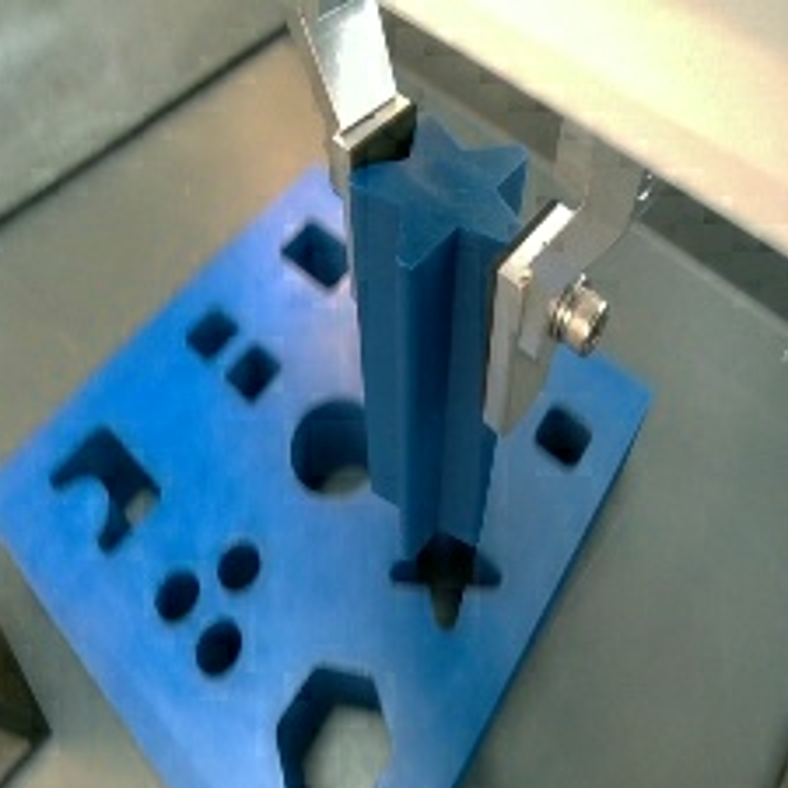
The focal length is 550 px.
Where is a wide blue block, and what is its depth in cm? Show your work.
Position in the image: (180, 520)
Endpoints: (76, 398), (510, 681)
Size in the image = √((510 - 76)² + (681 - 398)²) = 518 px
True size ≈ 23.2 cm
Distance = focal length × true size / size in the image = 550 × 23.2 / 518 = 24.6 cm
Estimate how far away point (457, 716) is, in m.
0.205
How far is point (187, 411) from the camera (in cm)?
26.7
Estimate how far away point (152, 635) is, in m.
0.220
